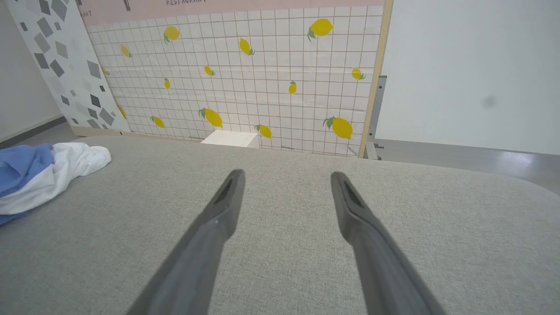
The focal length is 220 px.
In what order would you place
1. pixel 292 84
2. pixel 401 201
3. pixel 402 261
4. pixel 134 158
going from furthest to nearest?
1. pixel 292 84
2. pixel 134 158
3. pixel 401 201
4. pixel 402 261

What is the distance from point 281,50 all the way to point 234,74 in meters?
0.22

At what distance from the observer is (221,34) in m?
0.81

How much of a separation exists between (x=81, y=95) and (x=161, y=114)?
1.808 ft

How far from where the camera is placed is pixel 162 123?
3.745 ft

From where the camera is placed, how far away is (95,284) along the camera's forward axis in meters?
0.21

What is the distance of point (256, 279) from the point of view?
0.21 metres

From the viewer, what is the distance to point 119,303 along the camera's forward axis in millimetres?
192

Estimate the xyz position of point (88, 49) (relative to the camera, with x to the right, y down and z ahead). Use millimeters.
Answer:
(-931, -520, 1007)

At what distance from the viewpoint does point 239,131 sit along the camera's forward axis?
3.368ft

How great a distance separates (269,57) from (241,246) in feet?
2.42

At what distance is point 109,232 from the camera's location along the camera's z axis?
26.3 centimetres

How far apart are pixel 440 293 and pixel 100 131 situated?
170.3 centimetres

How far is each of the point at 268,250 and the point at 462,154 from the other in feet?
3.72

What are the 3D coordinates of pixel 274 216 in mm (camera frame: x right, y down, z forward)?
(-7, 77, 276)

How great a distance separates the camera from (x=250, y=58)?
830mm

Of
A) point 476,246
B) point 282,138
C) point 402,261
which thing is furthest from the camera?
point 282,138

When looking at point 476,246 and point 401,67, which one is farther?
point 401,67

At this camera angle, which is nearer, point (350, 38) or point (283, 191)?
point (283, 191)

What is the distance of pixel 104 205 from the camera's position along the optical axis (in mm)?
304

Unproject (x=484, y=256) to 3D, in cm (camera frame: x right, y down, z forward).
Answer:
(22.6, 11.0, 22.7)

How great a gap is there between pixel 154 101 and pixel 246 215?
1052 millimetres

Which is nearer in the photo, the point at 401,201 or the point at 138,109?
the point at 401,201
